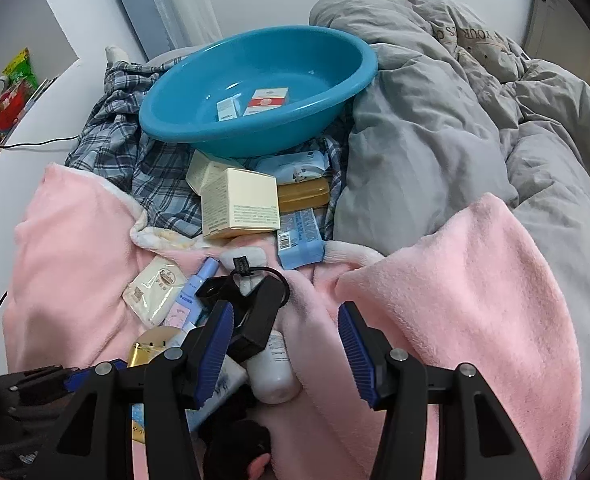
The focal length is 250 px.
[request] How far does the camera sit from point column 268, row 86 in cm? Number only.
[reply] 39
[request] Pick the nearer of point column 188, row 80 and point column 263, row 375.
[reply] point column 263, row 375
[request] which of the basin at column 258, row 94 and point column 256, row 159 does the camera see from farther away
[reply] basin at column 258, row 94
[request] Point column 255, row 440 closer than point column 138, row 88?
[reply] Yes
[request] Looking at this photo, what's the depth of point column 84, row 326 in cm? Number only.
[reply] 16
